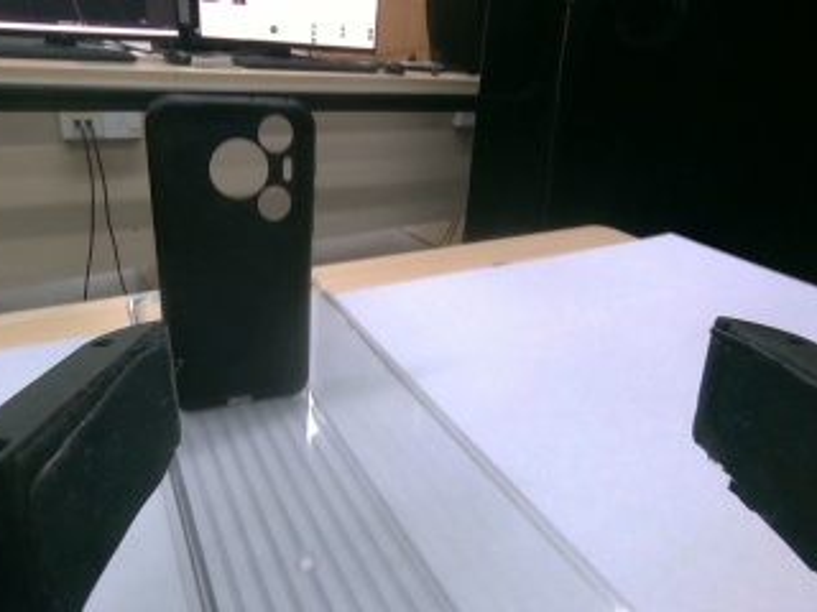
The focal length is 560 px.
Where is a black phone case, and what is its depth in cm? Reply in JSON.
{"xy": [231, 246], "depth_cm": 28.2}
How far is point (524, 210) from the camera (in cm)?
164.4
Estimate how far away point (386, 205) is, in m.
1.878
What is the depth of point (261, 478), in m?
0.274
